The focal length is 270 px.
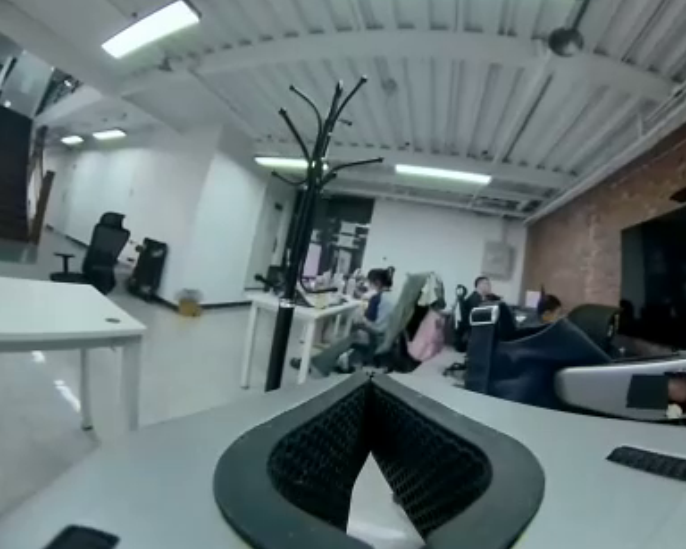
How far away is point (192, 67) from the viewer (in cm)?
209.5

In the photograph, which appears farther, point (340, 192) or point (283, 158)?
point (340, 192)

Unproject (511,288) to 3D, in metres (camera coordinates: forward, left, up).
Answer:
(4.215, -2.922, -0.303)

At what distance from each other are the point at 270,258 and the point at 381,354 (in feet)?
11.893

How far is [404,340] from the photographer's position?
216.8 centimetres

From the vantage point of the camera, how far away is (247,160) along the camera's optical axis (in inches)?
161.98

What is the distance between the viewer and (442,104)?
2.258 metres

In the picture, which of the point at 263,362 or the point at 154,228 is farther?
the point at 154,228

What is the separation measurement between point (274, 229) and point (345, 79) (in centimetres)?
337.2

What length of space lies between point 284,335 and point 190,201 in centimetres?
363.0

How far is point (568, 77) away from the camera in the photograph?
1361 mm

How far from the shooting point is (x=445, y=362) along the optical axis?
11.470 feet

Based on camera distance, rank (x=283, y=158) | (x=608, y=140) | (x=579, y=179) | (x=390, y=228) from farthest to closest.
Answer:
(x=390, y=228)
(x=283, y=158)
(x=579, y=179)
(x=608, y=140)

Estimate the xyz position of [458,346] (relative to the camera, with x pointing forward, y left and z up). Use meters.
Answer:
(3.146, -1.405, -0.908)

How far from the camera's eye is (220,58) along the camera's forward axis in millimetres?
1980

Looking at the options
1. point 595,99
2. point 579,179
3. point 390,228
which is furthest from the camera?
point 390,228

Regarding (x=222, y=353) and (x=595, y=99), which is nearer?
(x=595, y=99)

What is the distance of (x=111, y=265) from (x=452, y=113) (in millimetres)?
3829

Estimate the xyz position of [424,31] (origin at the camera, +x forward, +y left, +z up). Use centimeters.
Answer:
(141.3, -55.4, 171.1)

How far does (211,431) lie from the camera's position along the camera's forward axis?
85 millimetres

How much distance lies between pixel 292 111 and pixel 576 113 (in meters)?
3.178

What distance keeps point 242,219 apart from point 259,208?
1.497ft

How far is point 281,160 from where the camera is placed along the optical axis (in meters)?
3.649
